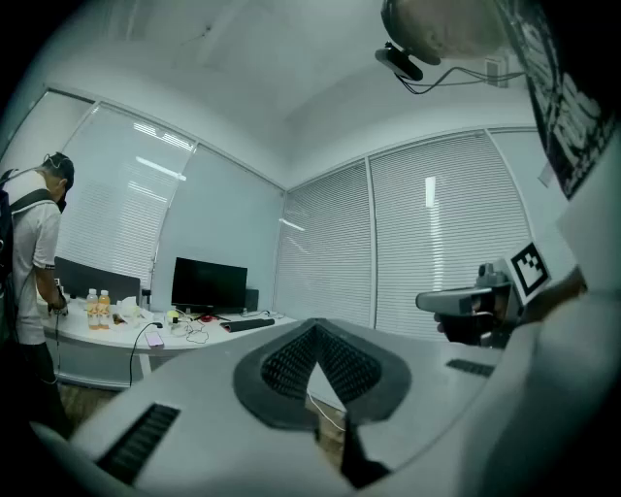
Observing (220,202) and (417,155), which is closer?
(417,155)

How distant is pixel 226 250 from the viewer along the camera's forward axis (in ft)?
4.420

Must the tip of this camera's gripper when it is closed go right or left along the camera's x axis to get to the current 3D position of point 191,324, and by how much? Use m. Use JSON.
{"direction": "left", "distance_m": 0.850}

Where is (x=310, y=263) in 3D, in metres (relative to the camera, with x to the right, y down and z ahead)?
(-0.018, 0.153, 1.496)

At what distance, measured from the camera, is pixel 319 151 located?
5.819 ft

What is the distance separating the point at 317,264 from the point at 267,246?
0.700 metres

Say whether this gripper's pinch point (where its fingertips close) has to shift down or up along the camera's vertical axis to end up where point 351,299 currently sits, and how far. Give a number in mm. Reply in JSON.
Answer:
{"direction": "down", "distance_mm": 365}

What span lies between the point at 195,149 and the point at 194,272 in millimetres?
1230

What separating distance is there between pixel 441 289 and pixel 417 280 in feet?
0.593

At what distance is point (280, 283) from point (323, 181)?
132.2 cm

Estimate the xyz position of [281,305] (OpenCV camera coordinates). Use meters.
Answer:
(-0.347, 0.658, 1.621)

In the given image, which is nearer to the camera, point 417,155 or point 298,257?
point 417,155

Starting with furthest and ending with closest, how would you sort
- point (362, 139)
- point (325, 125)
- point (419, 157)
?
point (325, 125), point (362, 139), point (419, 157)

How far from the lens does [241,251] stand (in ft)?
4.837

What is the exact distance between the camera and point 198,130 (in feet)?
3.533

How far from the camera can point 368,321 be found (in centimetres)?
102.6

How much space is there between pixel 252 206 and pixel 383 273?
1.532m

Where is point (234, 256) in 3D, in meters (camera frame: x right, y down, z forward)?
(-0.796, 0.083, 1.406)

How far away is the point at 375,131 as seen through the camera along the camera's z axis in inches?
51.68

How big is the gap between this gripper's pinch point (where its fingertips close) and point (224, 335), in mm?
1026

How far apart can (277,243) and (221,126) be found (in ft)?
5.341

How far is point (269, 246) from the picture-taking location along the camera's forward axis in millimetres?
1771

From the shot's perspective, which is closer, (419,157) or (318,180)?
(419,157)

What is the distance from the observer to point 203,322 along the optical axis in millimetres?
889

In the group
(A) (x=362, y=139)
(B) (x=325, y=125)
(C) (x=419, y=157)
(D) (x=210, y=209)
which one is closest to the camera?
(C) (x=419, y=157)

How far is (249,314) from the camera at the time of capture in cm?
134.0

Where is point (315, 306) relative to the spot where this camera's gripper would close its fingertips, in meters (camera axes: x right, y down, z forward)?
(0.031, 0.497, 1.234)
